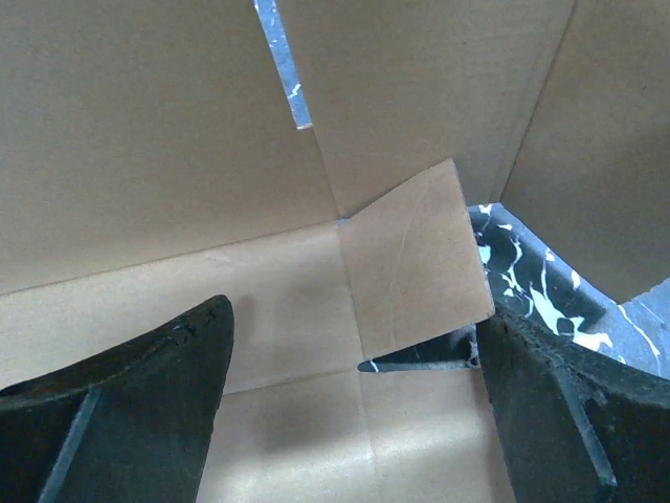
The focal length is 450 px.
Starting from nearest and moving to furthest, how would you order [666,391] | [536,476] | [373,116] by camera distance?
[666,391] < [536,476] < [373,116]

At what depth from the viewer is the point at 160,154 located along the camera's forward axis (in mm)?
128

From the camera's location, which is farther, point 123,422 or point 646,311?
point 646,311

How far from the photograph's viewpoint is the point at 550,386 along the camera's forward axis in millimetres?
92

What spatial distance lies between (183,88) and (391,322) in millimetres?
98

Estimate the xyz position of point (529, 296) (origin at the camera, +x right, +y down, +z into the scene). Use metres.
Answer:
(0.074, 0.017, 0.167)

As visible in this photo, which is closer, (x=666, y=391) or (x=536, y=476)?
(x=666, y=391)

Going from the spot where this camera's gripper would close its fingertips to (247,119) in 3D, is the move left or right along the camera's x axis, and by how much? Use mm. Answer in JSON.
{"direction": "left", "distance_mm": 29}

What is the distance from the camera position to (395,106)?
123 millimetres

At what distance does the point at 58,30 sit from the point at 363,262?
116mm

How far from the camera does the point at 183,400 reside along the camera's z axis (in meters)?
0.11

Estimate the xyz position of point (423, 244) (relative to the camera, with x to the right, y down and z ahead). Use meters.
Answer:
(0.030, -0.002, 0.152)

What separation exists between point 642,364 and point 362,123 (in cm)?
12.7

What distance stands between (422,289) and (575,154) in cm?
6.2

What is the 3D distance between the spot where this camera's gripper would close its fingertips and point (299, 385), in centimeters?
3.8

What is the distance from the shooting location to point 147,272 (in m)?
0.19

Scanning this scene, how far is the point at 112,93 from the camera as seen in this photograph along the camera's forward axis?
0.343ft

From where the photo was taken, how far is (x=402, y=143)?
0.14 meters

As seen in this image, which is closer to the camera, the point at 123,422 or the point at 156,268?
the point at 123,422

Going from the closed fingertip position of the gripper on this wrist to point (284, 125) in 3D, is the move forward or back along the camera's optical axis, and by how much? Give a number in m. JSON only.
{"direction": "back", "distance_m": 0.024}

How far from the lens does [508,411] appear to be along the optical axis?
0.12 m

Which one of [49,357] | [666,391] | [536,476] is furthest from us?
[49,357]

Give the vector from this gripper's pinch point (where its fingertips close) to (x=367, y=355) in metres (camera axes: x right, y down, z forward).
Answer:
(0.006, 0.019, 0.016)

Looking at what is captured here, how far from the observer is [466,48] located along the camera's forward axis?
0.11 metres

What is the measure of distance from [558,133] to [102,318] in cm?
18.1

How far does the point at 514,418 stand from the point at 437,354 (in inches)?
1.97

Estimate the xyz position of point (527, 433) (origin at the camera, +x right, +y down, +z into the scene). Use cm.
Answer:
(4.6, 4.3, 10.5)
